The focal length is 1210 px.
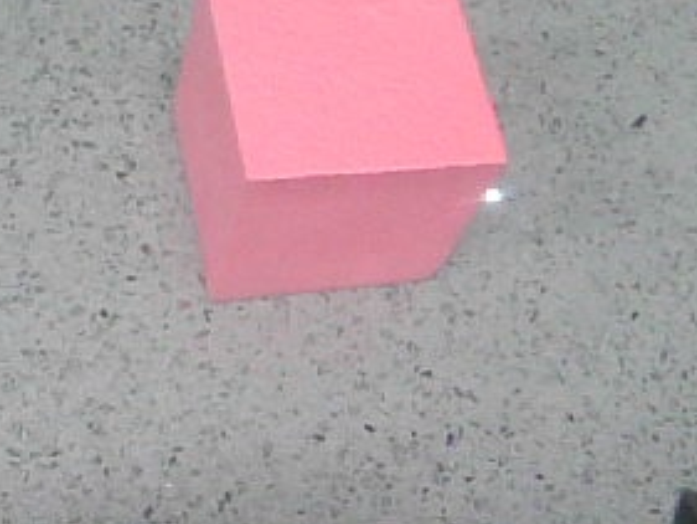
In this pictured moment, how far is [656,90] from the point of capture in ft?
1.199

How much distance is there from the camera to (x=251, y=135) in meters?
0.258

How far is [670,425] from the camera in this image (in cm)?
31.4

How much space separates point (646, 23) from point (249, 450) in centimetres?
18.4

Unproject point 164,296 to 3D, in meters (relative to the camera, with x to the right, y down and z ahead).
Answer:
(-0.046, 0.009, 0.299)

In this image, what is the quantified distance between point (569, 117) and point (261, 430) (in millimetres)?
133

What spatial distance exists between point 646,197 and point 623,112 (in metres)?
0.028

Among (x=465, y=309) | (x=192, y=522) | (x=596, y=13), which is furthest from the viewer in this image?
(x=596, y=13)

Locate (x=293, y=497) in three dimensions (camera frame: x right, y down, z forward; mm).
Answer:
(-13, 55, 282)

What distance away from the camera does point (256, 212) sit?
0.870ft

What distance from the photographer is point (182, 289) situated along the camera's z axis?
30.1 cm

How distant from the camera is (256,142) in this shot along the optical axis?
0.258 metres

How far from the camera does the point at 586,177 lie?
346mm

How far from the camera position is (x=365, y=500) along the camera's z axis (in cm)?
28.6

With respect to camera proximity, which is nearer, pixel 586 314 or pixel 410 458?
pixel 410 458

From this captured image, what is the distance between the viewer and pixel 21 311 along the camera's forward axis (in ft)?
0.945

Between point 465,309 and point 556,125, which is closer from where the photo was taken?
point 465,309

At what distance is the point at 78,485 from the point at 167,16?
137 mm

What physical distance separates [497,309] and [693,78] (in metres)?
0.103

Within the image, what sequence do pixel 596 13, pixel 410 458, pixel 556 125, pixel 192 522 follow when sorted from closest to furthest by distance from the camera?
pixel 192 522 < pixel 410 458 < pixel 556 125 < pixel 596 13

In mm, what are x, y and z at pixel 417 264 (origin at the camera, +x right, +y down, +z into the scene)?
(17, 1, 307)

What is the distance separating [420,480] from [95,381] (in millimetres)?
81
